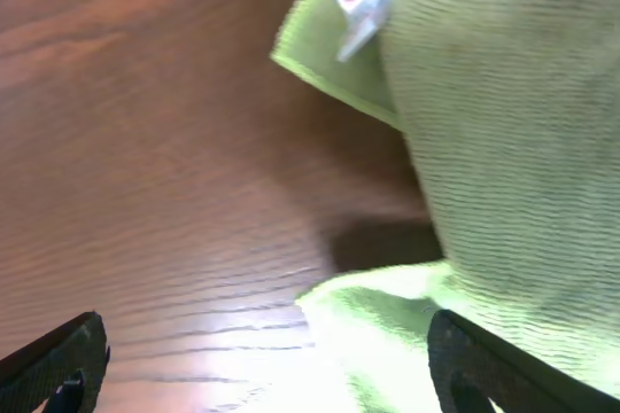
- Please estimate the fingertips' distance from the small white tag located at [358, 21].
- 11.1 centimeters
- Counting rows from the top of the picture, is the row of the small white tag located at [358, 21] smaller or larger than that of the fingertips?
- smaller
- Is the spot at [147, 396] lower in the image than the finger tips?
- yes
